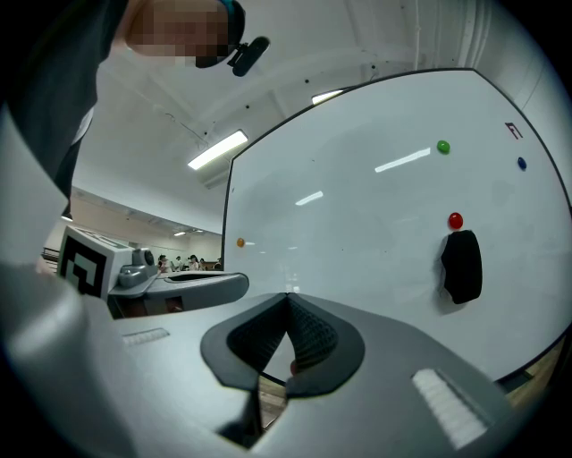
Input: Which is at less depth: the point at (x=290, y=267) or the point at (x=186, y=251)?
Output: point at (x=290, y=267)
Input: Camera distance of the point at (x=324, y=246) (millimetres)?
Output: 285
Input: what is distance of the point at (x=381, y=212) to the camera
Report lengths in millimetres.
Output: 232
